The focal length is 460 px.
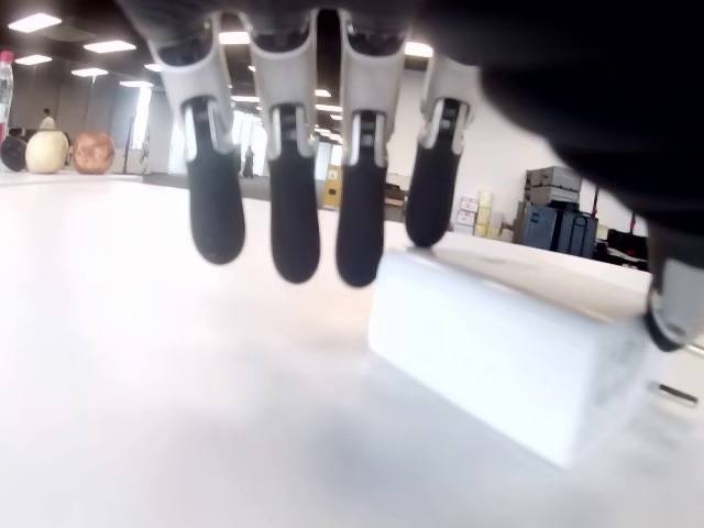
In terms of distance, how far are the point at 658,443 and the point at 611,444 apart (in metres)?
0.015

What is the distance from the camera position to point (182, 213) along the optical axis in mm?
343

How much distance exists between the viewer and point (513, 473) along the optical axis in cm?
7.1

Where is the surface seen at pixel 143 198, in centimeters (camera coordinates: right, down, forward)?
(-20.2, -7.3, 41.2)

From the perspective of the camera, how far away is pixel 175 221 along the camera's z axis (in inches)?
11.67

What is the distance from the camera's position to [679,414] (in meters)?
0.096

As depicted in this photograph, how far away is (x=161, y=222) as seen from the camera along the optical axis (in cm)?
28.1

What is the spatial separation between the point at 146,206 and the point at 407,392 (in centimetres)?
32.9

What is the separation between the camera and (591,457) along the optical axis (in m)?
0.077

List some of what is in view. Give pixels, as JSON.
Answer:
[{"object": "charger", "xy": [505, 362]}]

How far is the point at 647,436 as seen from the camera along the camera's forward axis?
0.278 ft

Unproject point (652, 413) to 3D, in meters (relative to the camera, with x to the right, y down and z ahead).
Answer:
(0.082, 0.038, 0.097)

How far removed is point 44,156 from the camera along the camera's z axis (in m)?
0.555
